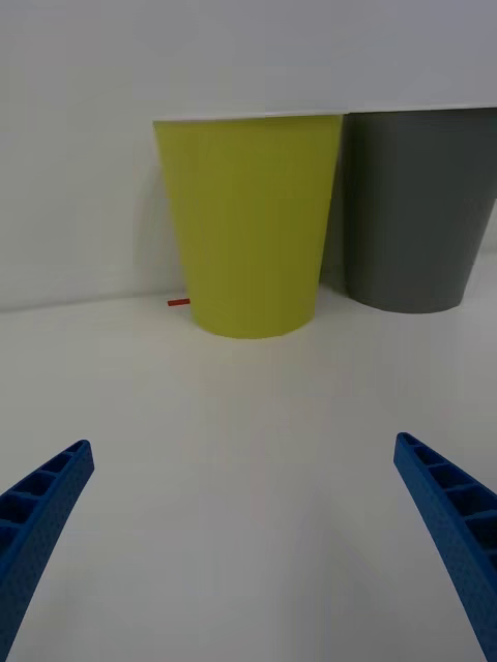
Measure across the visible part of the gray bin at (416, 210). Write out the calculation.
True size ≈ 22.5 cm
Edges: (420, 112), (420, 312)
Size in pixels = 312 - 112 = 200 px
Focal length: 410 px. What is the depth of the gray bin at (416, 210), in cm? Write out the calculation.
Distance = focal length × true size / size in pixels = 410 × 22.5 / 200 = 46.1 cm
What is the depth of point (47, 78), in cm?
45.2
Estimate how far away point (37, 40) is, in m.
0.437
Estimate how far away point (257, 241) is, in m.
0.404
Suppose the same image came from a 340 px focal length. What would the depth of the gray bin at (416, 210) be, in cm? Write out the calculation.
Distance = focal length × true size / size in pixels = 340 × 22.5 / 200 = 38.2 cm
